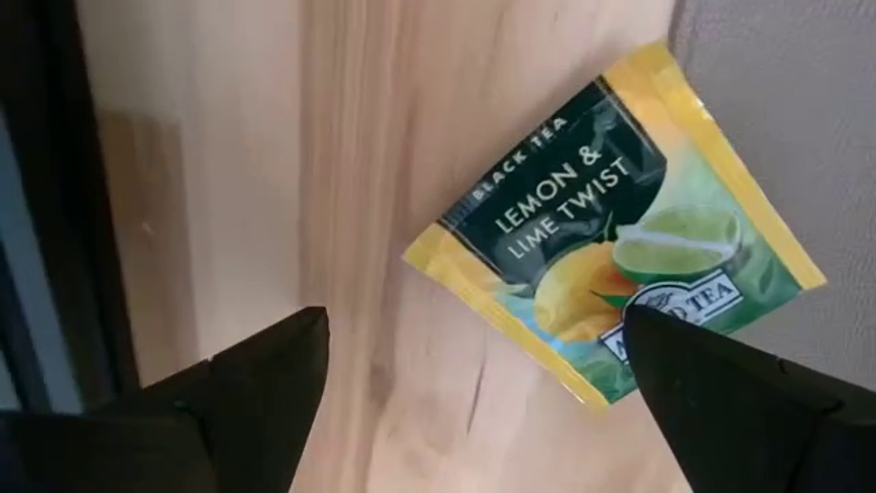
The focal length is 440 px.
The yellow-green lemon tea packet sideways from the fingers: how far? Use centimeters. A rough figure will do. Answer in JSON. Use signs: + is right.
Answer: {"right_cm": 3}
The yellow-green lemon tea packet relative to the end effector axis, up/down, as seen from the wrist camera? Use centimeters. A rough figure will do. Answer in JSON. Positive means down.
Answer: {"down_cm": -3}
